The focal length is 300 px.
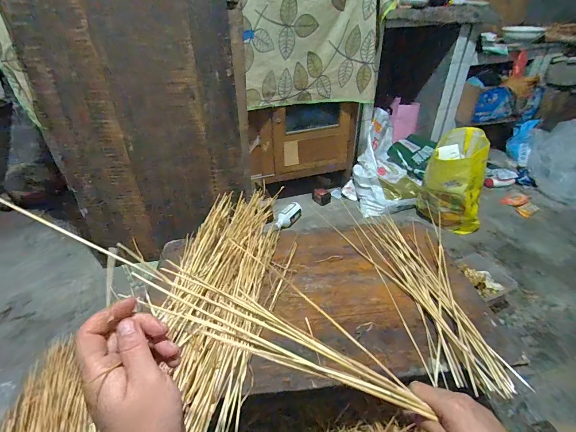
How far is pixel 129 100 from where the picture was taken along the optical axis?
3.139 ft

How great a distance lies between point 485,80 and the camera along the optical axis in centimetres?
156.6

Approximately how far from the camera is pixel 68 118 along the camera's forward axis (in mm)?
975

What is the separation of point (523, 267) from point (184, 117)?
1.456m

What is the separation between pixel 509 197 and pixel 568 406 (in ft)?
3.625

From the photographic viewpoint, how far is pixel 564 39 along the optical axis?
1.638 metres

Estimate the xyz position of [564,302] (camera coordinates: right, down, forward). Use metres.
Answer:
(1.003, 0.313, 1.078)

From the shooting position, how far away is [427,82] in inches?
66.72

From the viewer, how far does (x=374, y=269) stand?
802mm

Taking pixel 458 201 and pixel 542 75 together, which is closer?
pixel 458 201

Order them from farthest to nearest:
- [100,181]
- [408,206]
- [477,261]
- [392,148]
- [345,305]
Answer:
1. [392,148]
2. [408,206]
3. [477,261]
4. [100,181]
5. [345,305]

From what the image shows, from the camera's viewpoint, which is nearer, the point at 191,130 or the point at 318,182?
the point at 191,130

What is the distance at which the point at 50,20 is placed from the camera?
860 millimetres

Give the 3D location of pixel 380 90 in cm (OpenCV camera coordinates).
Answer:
(57.8, -77.9, 184.5)

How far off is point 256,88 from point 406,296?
3.058 feet

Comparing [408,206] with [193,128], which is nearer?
[193,128]

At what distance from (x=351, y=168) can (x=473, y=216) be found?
2.006ft

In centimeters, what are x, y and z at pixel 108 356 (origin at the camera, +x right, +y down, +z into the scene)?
(-14.7, 11.5, 24.3)

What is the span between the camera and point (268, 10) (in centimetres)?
105.4

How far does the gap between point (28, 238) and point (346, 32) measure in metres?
1.888

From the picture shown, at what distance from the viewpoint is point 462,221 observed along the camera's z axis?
52.16 inches

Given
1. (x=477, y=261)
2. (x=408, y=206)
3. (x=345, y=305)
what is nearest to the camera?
(x=345, y=305)

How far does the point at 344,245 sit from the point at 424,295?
0.838 ft
